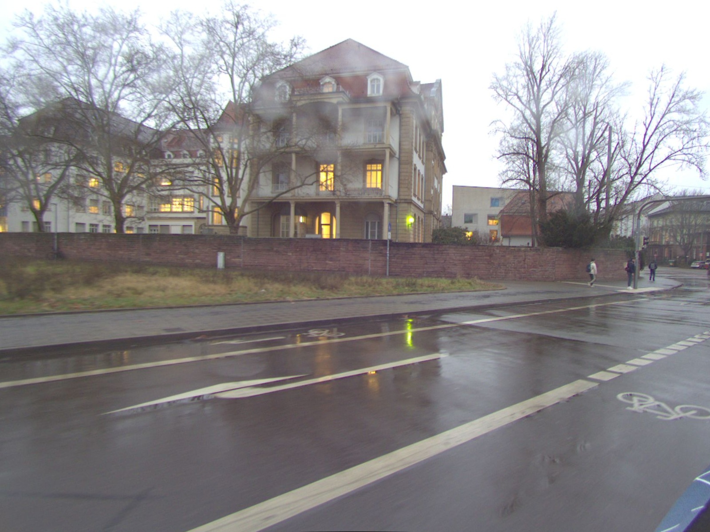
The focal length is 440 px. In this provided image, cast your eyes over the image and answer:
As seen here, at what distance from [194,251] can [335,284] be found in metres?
19.2

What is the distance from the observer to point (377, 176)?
137 ft

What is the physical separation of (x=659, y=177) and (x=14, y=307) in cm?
3658

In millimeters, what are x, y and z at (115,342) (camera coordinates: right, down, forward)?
(-4082, 1260, 7533)

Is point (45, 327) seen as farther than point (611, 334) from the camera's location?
No

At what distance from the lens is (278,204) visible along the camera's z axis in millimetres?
44167

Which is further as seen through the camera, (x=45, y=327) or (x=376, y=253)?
(x=376, y=253)

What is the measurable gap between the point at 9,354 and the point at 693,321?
1503 cm

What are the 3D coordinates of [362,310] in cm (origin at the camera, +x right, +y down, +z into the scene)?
(21, 115, 1176)

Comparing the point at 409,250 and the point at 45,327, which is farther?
the point at 409,250

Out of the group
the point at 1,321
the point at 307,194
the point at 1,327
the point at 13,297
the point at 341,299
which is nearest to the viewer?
the point at 1,327

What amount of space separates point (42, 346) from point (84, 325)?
1630mm

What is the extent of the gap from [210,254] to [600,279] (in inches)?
1129

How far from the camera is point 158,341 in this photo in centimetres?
791

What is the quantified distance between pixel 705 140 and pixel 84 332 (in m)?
35.2

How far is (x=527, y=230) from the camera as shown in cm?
6503

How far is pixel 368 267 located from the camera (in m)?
28.9

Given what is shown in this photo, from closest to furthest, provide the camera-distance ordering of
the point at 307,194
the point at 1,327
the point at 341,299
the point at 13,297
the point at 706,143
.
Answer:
the point at 1,327 → the point at 13,297 → the point at 341,299 → the point at 706,143 → the point at 307,194

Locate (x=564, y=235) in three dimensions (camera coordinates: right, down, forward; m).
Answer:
(14.57, -2.06, 30.50)

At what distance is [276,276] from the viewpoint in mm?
20910

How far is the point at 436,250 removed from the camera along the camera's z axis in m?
28.6

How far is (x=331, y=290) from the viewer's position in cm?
1567

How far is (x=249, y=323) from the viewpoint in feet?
30.8
